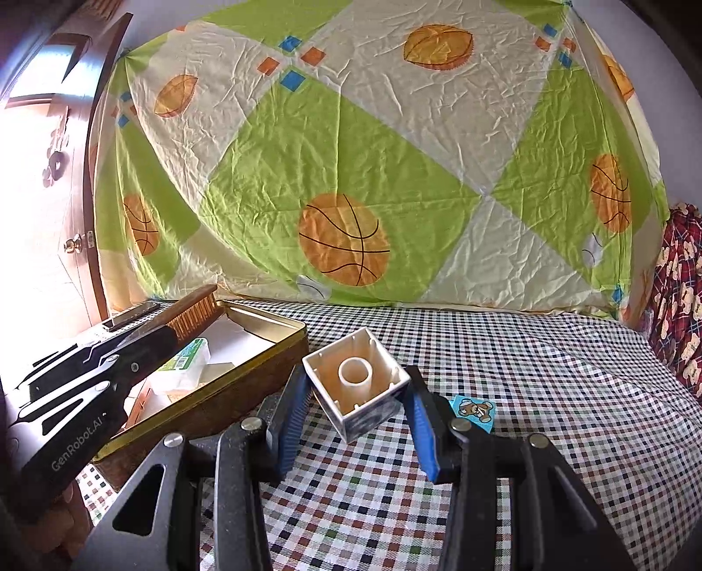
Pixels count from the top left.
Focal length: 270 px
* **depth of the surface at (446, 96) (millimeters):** 329
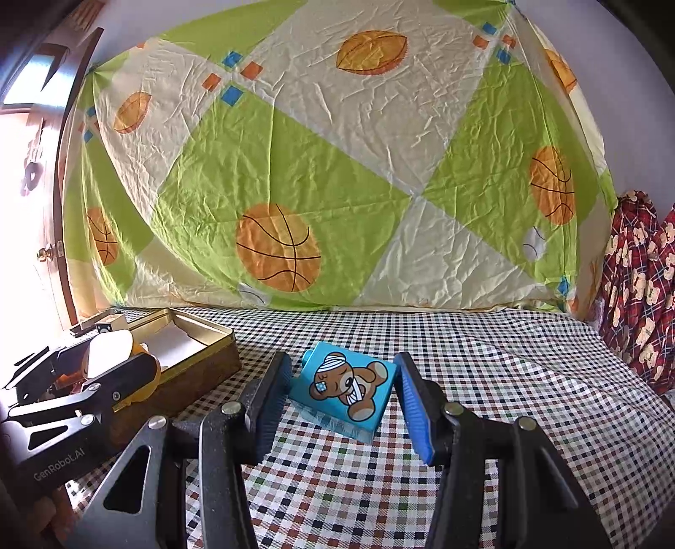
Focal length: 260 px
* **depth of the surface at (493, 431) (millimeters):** 63
